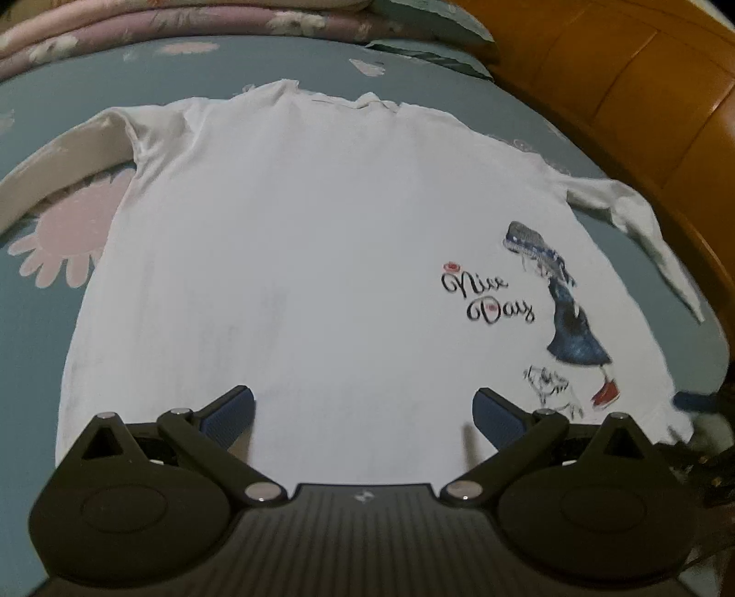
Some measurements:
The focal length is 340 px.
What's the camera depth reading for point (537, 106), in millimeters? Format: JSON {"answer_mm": 747}
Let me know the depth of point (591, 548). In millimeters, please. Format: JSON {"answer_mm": 36}
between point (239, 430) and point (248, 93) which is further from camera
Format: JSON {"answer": "point (248, 93)"}
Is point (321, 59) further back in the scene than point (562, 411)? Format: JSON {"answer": true}
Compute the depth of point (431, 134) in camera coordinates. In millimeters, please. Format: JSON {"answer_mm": 377}
